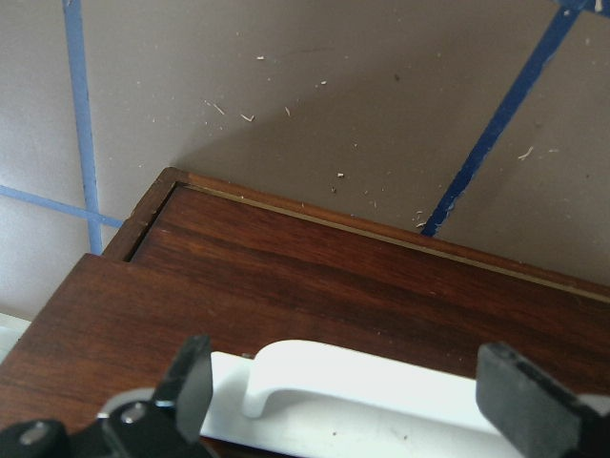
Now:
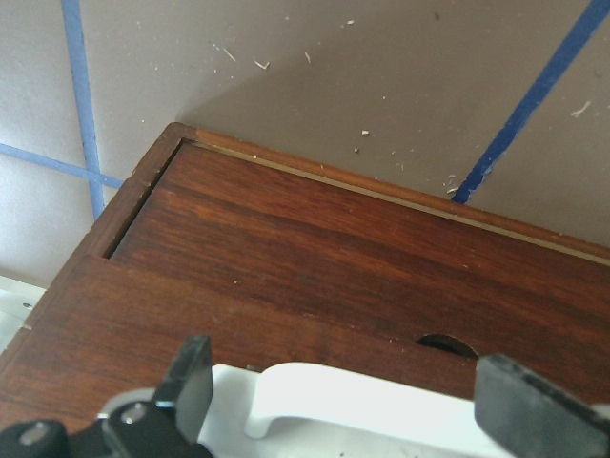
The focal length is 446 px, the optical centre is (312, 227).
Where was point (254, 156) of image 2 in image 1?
[242, 197]
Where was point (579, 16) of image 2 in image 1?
[515, 77]
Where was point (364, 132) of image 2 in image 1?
[340, 174]
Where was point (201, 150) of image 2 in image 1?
[193, 192]
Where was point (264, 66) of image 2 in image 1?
[250, 119]
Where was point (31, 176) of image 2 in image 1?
[33, 216]
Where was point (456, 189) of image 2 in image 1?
[423, 223]
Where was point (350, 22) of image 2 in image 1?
[323, 82]
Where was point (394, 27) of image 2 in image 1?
[361, 86]
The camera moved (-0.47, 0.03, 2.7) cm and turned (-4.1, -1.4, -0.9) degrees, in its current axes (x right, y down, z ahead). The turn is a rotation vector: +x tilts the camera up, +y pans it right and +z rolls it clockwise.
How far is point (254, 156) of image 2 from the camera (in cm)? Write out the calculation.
Match in image 1: (242, 197)
Lens distortion: small
Corrected for the turn = (242, 197) rotated by (4.1, 1.4, 0.9) degrees = (253, 164)
Disparity in y = 164 - 156 = 8 px, too small to triangulate
Depth ≈ 25.8 cm
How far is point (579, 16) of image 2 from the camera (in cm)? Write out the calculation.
Match in image 1: (515, 77)
Lens distortion: small
Corrected for the turn = (515, 77) rotated by (4.1, 1.4, 0.9) degrees = (537, 42)
Disparity in x = 537 - 579 = -42 px
Pixels from centre = 537 - 312 = 225 px
Depth = (focal length · move right - pixels from centre · move ahead) / disparity = (446 · (-0.47) - 225 · 2.7) / (-42) = (-209.62 - 607.5) / (-42) = -817.12 / (-42) = 19.5 cm
